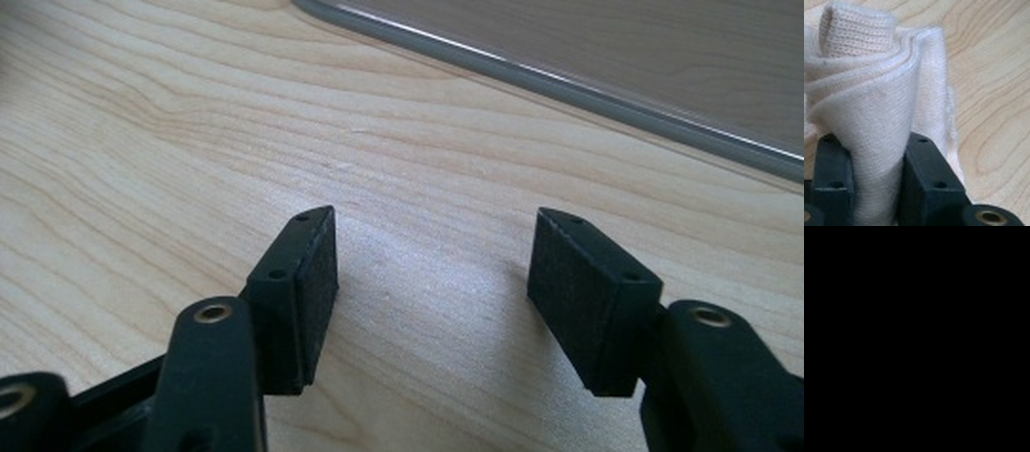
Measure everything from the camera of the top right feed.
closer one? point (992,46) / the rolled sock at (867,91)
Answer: The rolled sock at (867,91)
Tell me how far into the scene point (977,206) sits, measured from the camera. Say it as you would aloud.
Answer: Eight centimetres
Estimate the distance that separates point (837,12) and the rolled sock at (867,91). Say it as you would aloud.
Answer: Two centimetres
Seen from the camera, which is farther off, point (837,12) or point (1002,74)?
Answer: Point (1002,74)
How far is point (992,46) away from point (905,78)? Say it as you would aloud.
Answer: Twelve centimetres
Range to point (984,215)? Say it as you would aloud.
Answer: Seven centimetres
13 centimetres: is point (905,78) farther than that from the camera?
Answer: No
